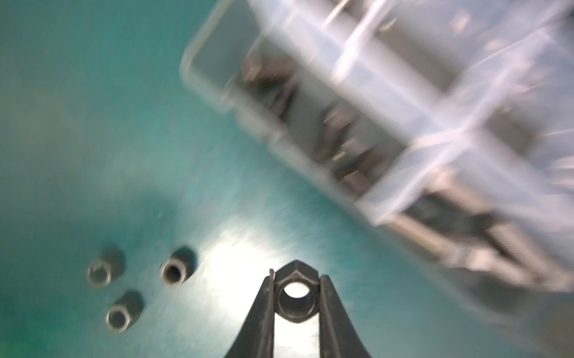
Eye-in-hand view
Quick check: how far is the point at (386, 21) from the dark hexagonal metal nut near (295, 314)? About 18.8 cm.
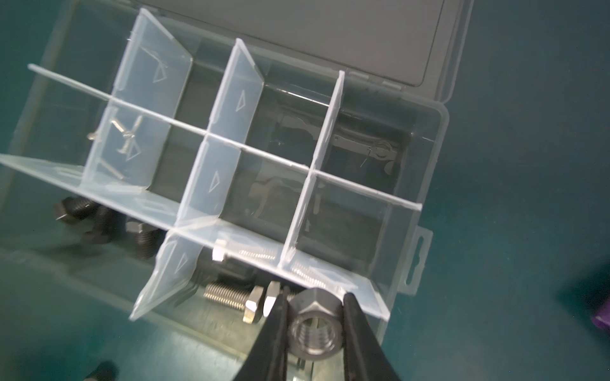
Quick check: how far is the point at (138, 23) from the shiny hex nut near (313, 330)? About 21.2 cm.
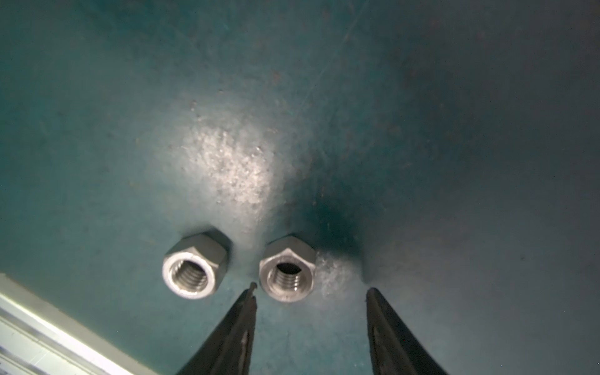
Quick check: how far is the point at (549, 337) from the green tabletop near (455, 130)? About 12.5 cm.
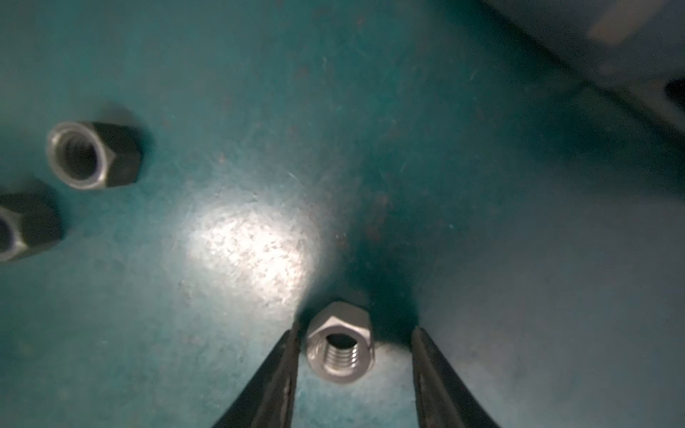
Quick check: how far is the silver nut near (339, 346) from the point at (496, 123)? About 9.7 cm.
